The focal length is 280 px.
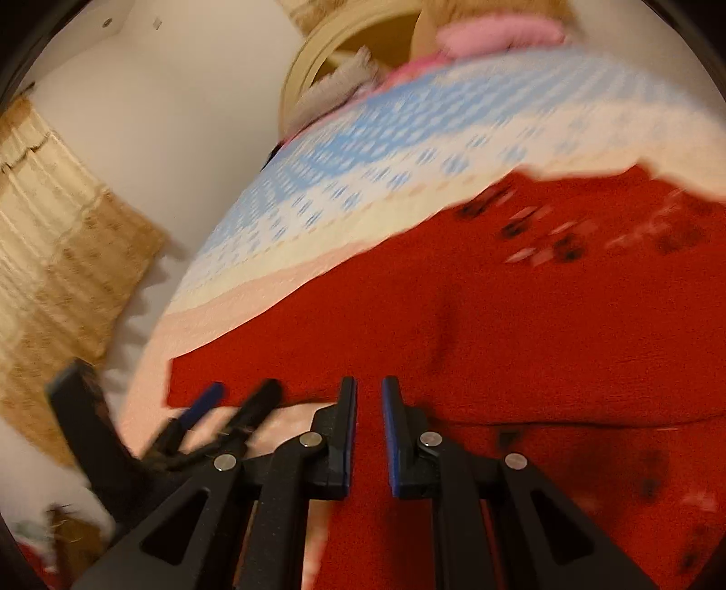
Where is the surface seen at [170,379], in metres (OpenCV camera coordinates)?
(-0.321, 0.108, 0.367)

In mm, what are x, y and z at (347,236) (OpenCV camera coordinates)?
(-20, -81, 287)

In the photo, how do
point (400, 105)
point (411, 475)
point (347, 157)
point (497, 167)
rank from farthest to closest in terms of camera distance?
point (400, 105) → point (347, 157) → point (497, 167) → point (411, 475)

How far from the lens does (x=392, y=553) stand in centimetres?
10.1

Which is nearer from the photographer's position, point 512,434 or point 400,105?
point 512,434

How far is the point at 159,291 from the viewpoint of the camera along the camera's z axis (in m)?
1.253

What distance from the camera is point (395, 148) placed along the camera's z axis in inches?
14.53

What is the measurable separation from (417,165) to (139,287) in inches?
61.06

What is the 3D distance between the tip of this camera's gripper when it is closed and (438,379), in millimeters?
42

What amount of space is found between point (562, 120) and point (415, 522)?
40.9 centimetres

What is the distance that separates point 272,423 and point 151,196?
1.709 meters

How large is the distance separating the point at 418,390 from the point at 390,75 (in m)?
1.443

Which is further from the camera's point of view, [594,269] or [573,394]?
[594,269]

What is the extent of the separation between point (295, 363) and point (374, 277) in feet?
0.311

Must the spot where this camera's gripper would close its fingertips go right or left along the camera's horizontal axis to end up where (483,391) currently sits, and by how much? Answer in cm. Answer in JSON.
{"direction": "right", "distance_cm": 5.8}

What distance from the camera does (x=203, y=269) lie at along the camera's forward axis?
23.01 inches

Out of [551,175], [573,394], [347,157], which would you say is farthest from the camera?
[347,157]

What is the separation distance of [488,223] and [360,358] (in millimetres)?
138

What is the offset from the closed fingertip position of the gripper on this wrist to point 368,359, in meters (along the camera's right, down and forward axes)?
(0.000, -0.006, 0.052)

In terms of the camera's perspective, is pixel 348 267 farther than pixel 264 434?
Yes

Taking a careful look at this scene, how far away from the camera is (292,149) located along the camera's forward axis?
882 millimetres

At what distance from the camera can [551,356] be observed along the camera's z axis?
118mm

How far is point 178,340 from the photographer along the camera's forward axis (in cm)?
43.8

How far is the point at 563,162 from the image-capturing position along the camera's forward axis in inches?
7.20

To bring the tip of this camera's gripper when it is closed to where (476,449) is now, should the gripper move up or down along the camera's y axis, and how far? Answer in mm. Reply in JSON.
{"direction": "down", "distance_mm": 28}

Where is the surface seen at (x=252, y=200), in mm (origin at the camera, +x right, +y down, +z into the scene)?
(-328, -323, 708)

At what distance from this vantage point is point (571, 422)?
0.095 metres
